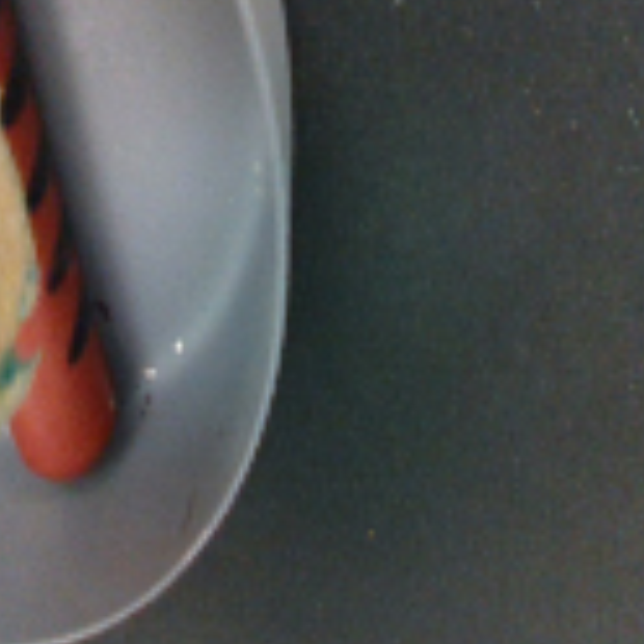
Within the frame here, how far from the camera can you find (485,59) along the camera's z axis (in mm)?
106

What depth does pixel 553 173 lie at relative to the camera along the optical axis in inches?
4.45

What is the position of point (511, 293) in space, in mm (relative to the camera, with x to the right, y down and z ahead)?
(36, -4, 121)

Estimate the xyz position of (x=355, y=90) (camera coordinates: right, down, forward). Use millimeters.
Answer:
(6, -30, 109)

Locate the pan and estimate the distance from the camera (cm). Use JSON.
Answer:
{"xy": [199, 277], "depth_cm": 12.4}

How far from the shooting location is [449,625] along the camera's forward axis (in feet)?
0.517

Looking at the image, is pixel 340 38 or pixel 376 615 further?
pixel 376 615

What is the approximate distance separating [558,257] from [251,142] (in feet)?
0.192

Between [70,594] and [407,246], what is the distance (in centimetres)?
7.7

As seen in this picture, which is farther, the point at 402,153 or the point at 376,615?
the point at 376,615

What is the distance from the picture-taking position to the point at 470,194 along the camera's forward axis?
115 millimetres

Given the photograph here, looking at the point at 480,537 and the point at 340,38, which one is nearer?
the point at 340,38

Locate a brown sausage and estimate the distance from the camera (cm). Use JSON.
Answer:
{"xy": [54, 355], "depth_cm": 11.3}

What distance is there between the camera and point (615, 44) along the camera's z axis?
10.5cm

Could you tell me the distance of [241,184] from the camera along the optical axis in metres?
0.116

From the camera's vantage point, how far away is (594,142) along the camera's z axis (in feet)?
0.365

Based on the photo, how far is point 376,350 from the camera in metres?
0.128

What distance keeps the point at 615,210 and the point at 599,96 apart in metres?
0.016
